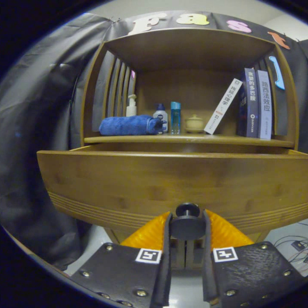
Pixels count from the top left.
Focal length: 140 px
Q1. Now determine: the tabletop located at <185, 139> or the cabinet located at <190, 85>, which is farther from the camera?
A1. The cabinet

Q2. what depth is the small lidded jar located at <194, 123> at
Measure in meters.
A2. Approx. 0.48 meters

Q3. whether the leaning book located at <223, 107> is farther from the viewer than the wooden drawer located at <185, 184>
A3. Yep

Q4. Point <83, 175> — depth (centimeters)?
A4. Approx. 18 centimeters

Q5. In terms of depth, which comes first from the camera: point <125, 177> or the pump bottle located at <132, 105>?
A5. Point <125, 177>

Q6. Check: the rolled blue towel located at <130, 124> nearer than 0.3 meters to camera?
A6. Nope

